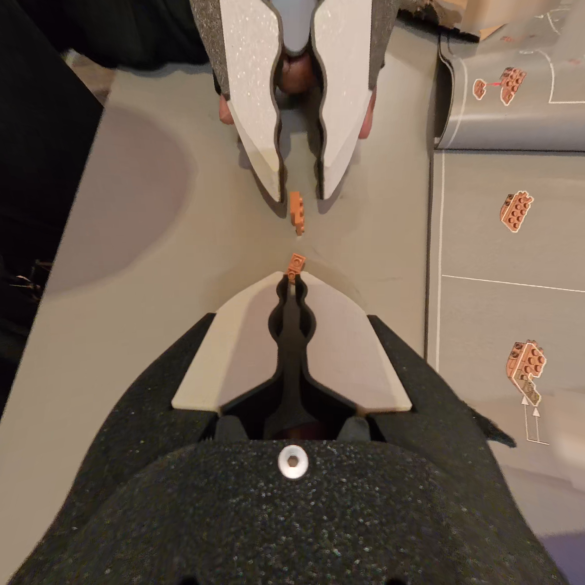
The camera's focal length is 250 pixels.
Looking at this photo, is the roll at (459, 95) or the surface at (262, 334) farther from where the picture was taken? roll at (459, 95)
Depth estimate for the open grey instruction booklet at (506, 285), please. Measure in centimeters. Just the number. 14.0
Q: distance between the open grey instruction booklet at (506, 285) and the small orange-brown plate at (295, 266) in centimeters? Just the number. 12.2
how far the roll at (459, 95) from the surface at (214, 221)
Measure in centimeters. Just the number. 17.4
Which is closer: the small orange-brown plate at (295, 266), the surface at (89, 213)? small orange-brown plate at (295, 266)
